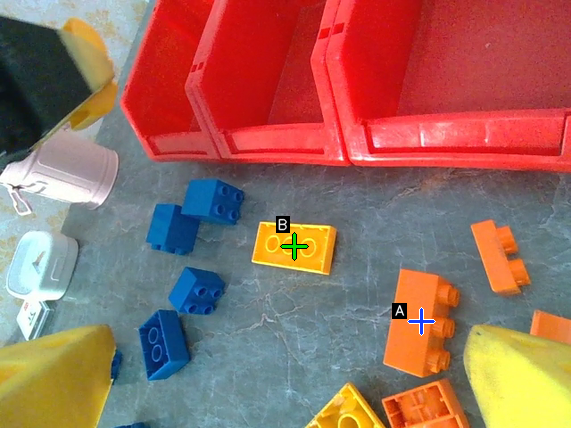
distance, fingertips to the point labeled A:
9.7 centimetres.
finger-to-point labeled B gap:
15.6 centimetres.
